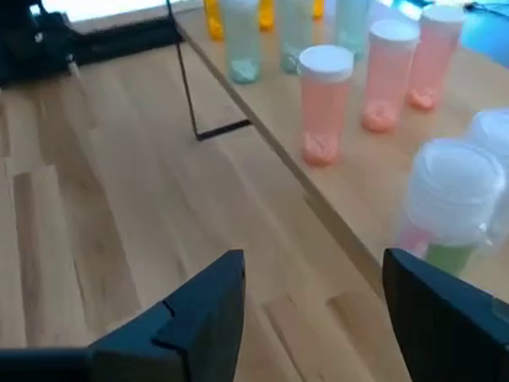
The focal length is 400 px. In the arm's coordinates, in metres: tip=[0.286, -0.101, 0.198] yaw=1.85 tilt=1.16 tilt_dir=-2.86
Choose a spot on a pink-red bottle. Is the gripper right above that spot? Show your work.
Pink-red bottle: pixel (393, 35)
Where the gripper would land: below the image
Gap right in the image: about 0.048 m
Gap up in the image: about 0.145 m
Image right, in the arm's axes = (cos(yaw), sin(yaw)) = (cos(1.85), sin(1.85)) = (-0.276, 0.961)
Image up, in the arm's axes = (-sin(yaw), cos(yaw)) = (-0.961, -0.276)
Move = gap right * image right + gap up * image up = 0.048 * (-0.276, 0.961) + 0.145 * (-0.961, -0.276) = (-0.153, 0.006) m
Goal = tip + move = (0.286, -0.101) + (-0.153, 0.006) = (0.133, -0.095) m
Length of the move = sqrt((-0.153)^2 + 0.006^2) = 0.153 m
Lined up (within 0.02 m)? 0.153 >= 0.02, so no
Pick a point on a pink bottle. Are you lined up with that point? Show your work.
Pink bottle: pixel (443, 16)
Where the gripper would land: below the image
Gap right in the image: about 0.081 m
Gap up in the image: about 0.168 m
Image right, in the arm's axes = (cos(yaw), sin(yaw)) = (cos(1.85), sin(1.85)) = (-0.276, 0.961)
Image up, in the arm's axes = (-sin(yaw), cos(yaw)) = (-0.961, -0.276)
Move = gap right * image right + gap up * image up = 0.081 * (-0.276, 0.961) + 0.168 * (-0.961, -0.276) = (-0.184, 0.031) m
Goal = tip + move = (0.286, -0.101) + (-0.184, 0.031) = (0.102, -0.070) m
Length of the move = sqrt((-0.184)^2 + 0.031^2) = 0.187 m
Lined up (within 0.02 m)? 0.187 >= 0.02, so no
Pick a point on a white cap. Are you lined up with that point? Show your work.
White cap: pixel (325, 59)
Where the gripper would land: below the image
Gap right in the image: about 0.010 m
Gap up in the image: about 0.118 m
Image right, in the arm's axes = (cos(yaw), sin(yaw)) = (cos(1.85), sin(1.85)) = (-0.276, 0.961)
Image up, in the arm's axes = (-sin(yaw), cos(yaw)) = (-0.961, -0.276)
Move = gap right * image right + gap up * image up = 0.010 * (-0.276, 0.961) + 0.118 * (-0.961, -0.276) = (-0.116, -0.023) m
Goal = tip + move = (0.286, -0.101) + (-0.116, -0.023) = (0.170, -0.124) m
Length of the move = sqrt((-0.116)^2 + (-0.023)^2) = 0.118 m
Lined up (within 0.02 m)? 0.118 >= 0.02, so no
